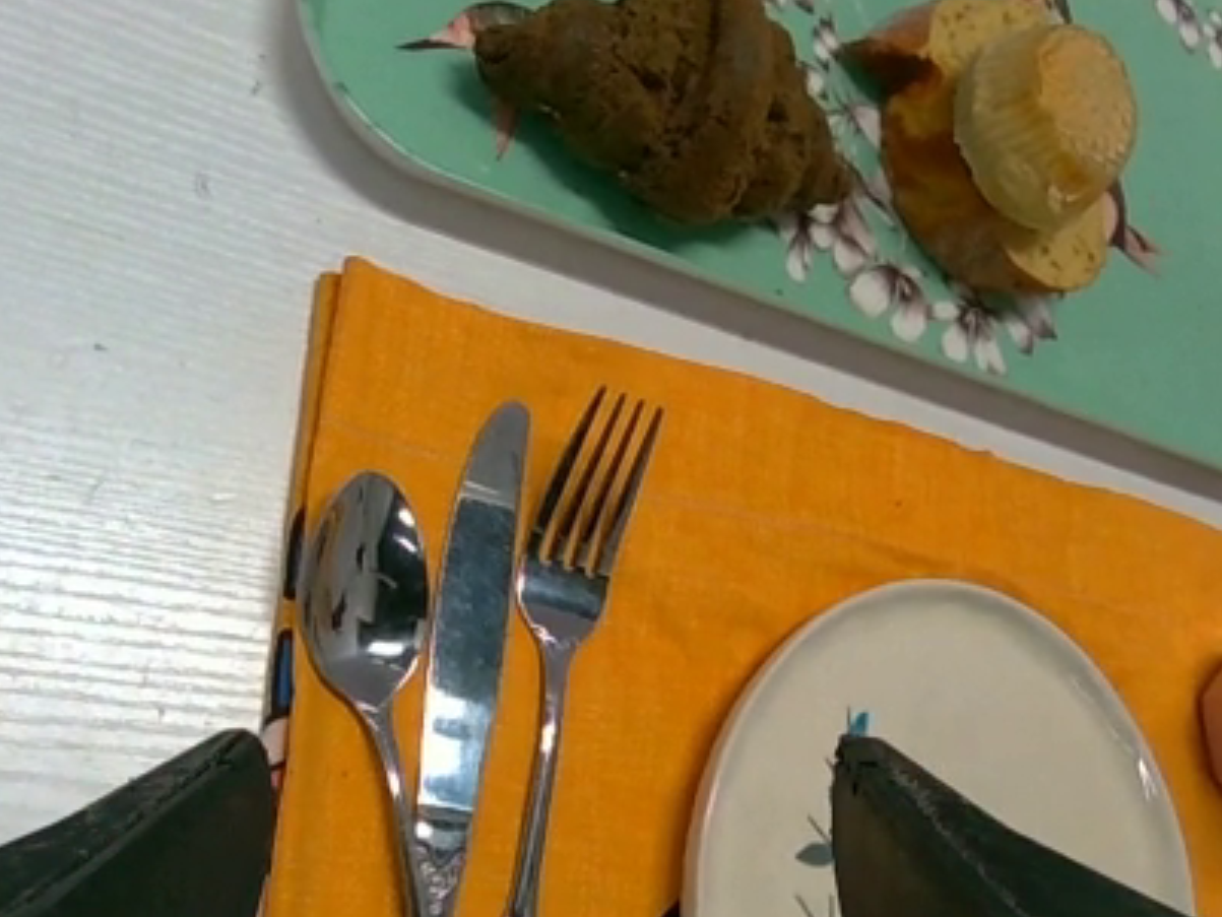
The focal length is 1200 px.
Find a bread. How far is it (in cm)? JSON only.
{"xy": [1049, 95], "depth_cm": 37.0}
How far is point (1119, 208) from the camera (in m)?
0.489
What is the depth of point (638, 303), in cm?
35.6
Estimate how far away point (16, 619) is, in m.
0.255
